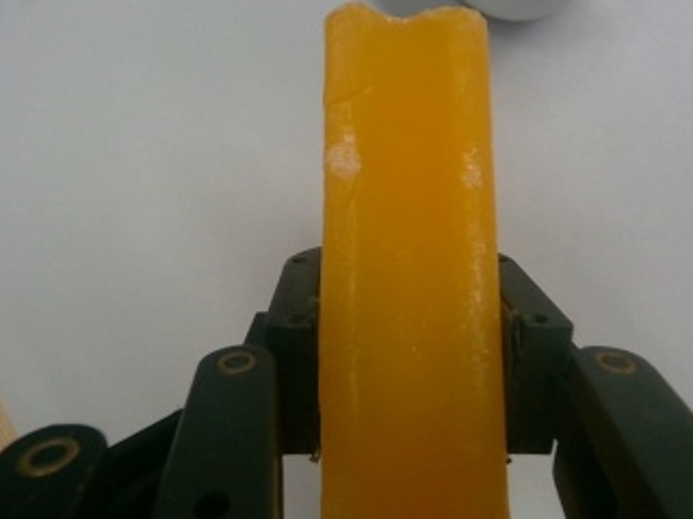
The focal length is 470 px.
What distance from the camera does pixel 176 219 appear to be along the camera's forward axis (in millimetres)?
208

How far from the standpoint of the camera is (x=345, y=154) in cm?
8.4

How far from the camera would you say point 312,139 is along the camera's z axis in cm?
21.7

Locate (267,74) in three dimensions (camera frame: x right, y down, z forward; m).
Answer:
(-0.038, -0.089, 0.227)

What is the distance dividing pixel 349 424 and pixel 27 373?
174 mm

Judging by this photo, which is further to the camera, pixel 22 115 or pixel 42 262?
pixel 22 115

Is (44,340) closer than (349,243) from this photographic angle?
No

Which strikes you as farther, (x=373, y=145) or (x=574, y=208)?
(x=574, y=208)

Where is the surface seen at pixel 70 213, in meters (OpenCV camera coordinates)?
(-0.122, -0.021, 0.210)

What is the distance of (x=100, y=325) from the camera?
196 millimetres

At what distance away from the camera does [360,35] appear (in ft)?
0.285

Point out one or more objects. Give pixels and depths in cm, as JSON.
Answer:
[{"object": "orange bar", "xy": [408, 269], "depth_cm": 7.9}]

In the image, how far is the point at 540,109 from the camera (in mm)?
219

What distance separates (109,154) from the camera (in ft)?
0.714

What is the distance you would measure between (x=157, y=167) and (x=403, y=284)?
173 millimetres

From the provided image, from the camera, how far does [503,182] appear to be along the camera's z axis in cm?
20.9

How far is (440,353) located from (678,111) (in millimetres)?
217

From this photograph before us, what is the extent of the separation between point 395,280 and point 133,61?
0.215 m
